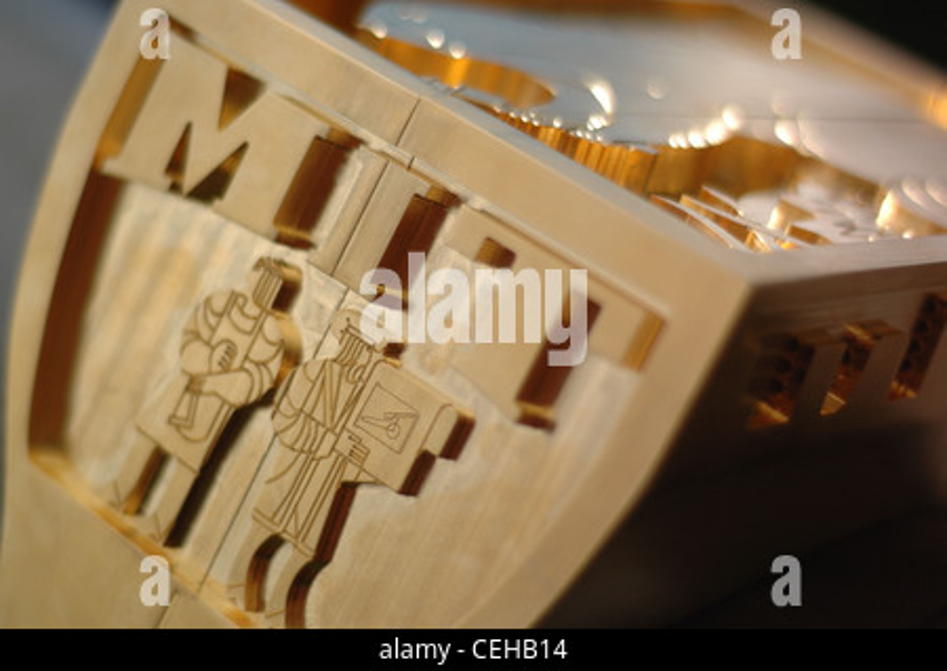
What distance separates the engraved figure seen at [335, 459] from the camera? 34.2 cm
Quick check: width of the engraved figure seen at [335, 459]? 3.0 cm
